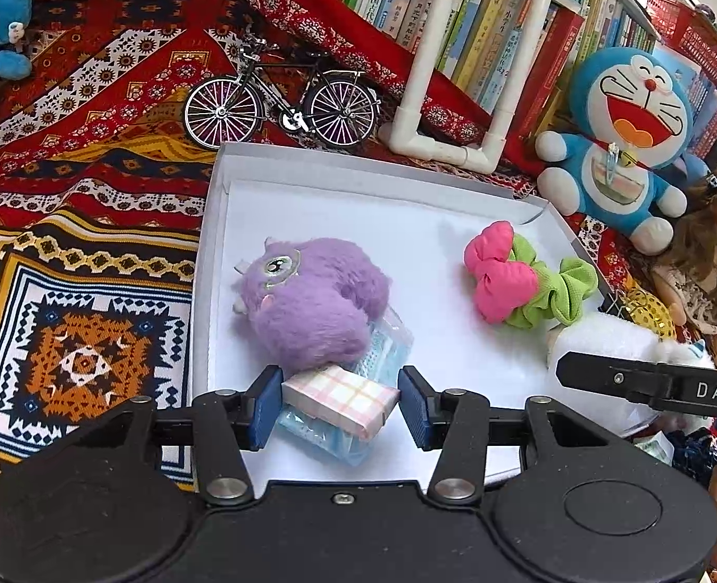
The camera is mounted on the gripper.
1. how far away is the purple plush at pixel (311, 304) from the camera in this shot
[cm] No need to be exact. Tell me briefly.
Maybe 16cm.
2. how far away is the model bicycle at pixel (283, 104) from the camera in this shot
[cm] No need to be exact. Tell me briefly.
Maybe 31cm.
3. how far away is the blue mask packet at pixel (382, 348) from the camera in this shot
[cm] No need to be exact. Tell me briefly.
Maybe 19cm.
